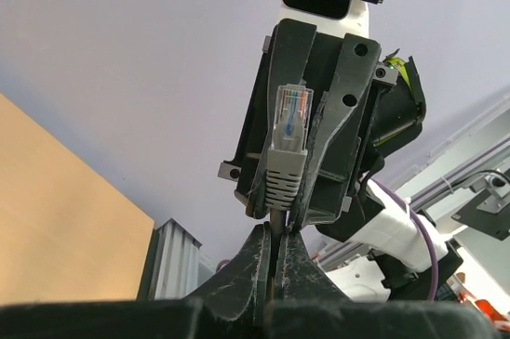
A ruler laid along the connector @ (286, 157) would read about 2 in.
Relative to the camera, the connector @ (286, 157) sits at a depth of 5 in.
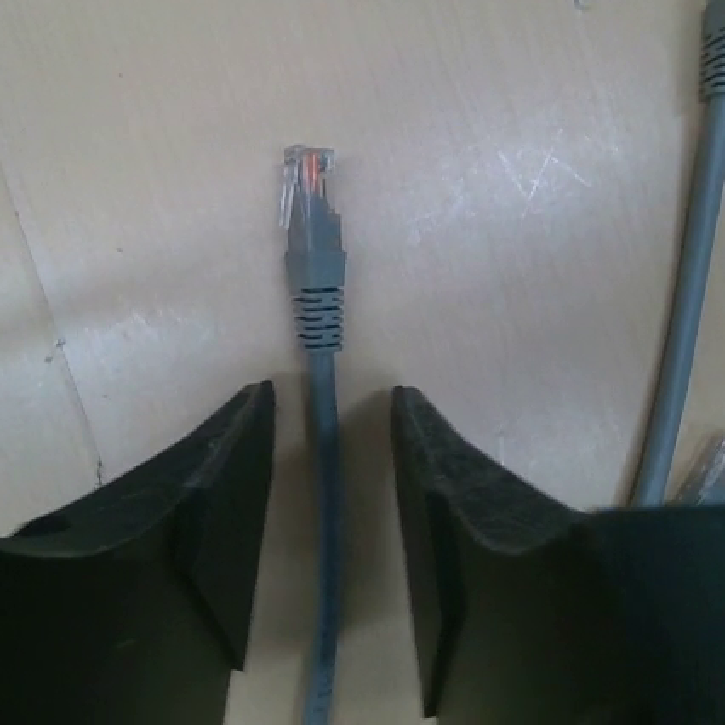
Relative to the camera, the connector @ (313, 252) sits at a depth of 6 in.
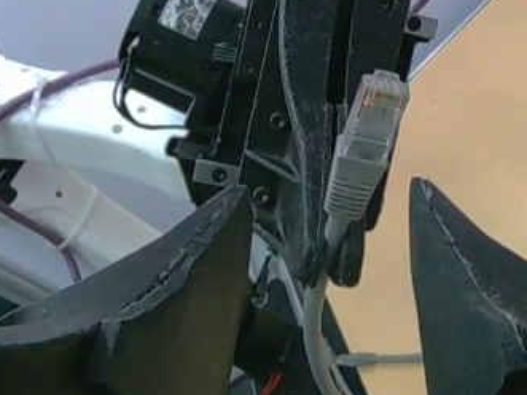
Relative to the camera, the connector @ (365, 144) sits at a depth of 6 in.
